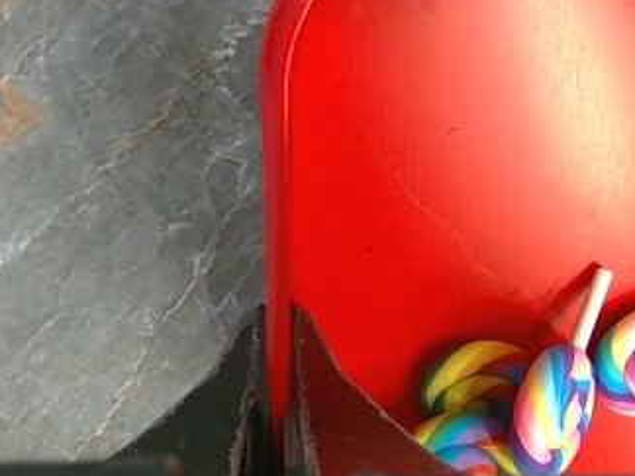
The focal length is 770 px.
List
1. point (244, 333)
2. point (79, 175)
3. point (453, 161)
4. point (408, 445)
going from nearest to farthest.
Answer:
point (408, 445) < point (244, 333) < point (453, 161) < point (79, 175)

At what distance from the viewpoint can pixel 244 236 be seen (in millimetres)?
174

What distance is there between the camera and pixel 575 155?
0.150 m

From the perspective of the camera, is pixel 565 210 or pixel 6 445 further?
pixel 6 445

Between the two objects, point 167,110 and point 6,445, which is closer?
point 167,110

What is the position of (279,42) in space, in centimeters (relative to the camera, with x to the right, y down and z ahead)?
(-0.6, -3.1, 11.9)

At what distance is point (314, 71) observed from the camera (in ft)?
0.468

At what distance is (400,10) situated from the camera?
0.140 meters

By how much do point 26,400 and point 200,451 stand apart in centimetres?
12.3

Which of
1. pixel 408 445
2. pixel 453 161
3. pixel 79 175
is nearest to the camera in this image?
pixel 408 445

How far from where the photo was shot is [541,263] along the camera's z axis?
0.156 metres

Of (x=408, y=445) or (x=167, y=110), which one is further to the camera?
(x=167, y=110)

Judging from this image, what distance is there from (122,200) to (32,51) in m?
0.038

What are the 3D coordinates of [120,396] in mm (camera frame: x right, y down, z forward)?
(-48, 39, 187)

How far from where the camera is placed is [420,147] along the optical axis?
148 mm

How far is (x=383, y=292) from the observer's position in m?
0.157

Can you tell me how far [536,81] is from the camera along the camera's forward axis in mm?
146

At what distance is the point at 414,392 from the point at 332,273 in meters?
0.032

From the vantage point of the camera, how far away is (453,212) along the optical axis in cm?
15.3

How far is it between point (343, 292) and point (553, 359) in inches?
1.66

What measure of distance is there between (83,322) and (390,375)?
7.4cm

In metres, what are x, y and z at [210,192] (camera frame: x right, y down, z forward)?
(-0.024, -0.010, 0.172)

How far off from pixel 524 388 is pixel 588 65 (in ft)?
0.204
